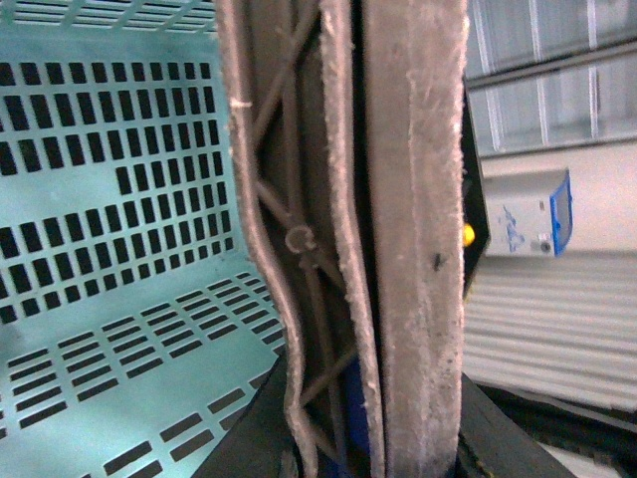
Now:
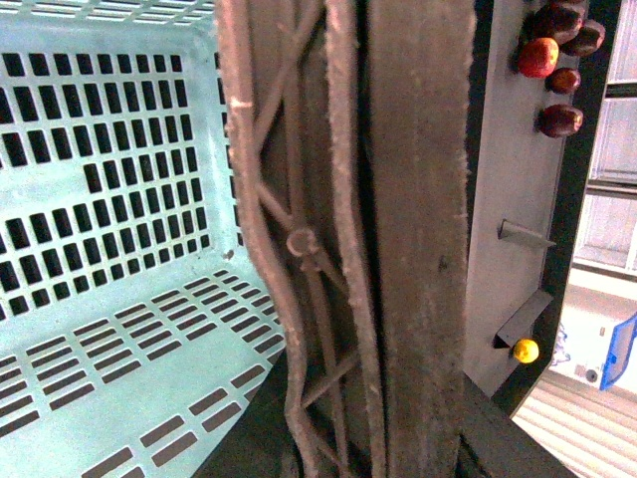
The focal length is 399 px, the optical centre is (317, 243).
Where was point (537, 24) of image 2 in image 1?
out of view
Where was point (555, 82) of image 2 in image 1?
out of view
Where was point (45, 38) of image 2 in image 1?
out of view
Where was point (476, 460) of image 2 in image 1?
on the gripper
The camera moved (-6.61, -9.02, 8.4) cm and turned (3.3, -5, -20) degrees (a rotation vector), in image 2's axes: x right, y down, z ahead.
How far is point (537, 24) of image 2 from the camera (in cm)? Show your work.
In image 1: out of view, so can't triangulate
Depth ≈ 78.4 cm
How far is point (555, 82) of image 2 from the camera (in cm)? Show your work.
In image 1: out of view, so can't triangulate
Depth ≈ 91.3 cm
